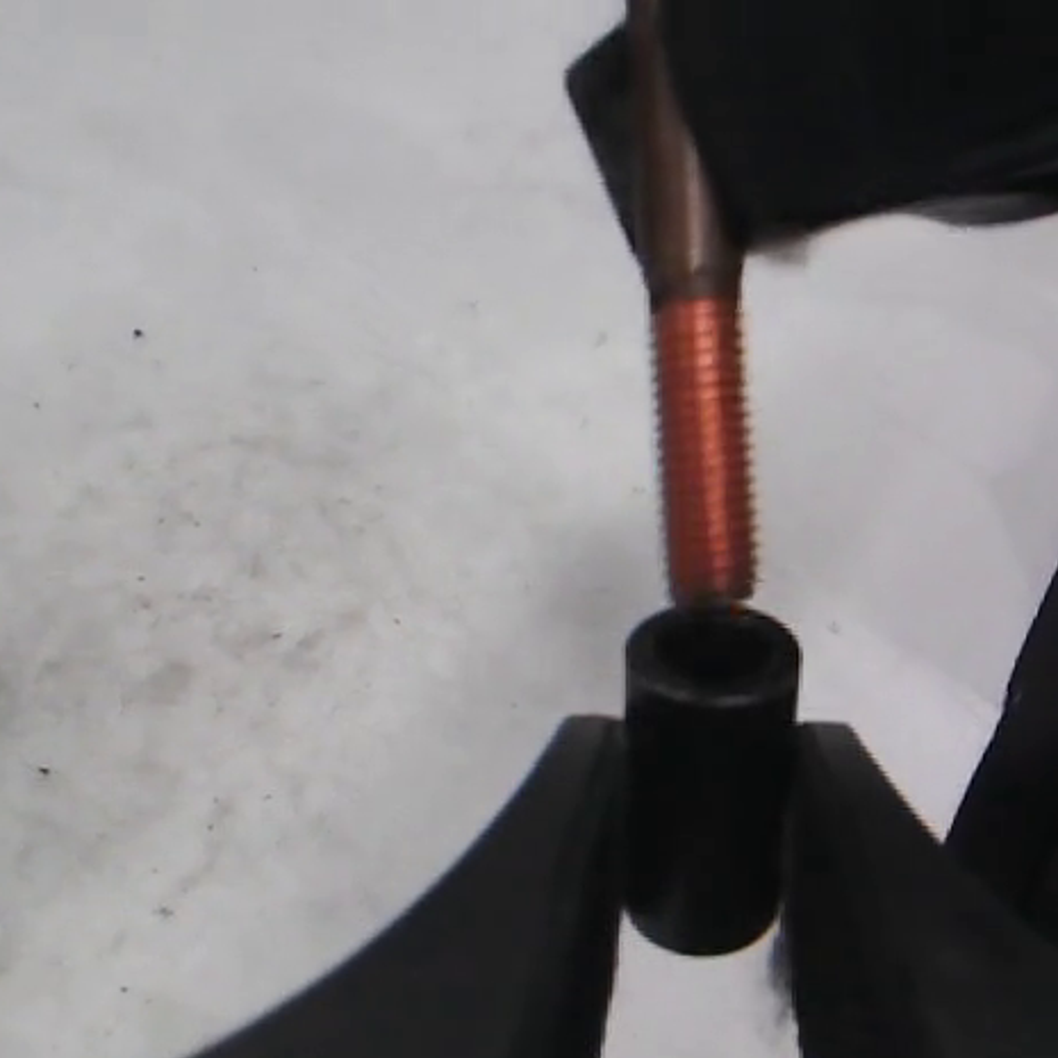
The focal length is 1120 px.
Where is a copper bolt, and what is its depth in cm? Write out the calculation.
Location: (690, 260)
Edge pixels: (676, 102), (722, 600)
Size in pixels = √((722 − 676)² + (600 − 102)²) = 500 px
Actual size ≈ 4.6 cm
Distance from the camera = focal length × actual size / size in pixels = 1120 × 4.6 / 500 = 10.3 cm
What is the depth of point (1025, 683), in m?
0.496
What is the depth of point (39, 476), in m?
0.385
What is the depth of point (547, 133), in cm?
63.8
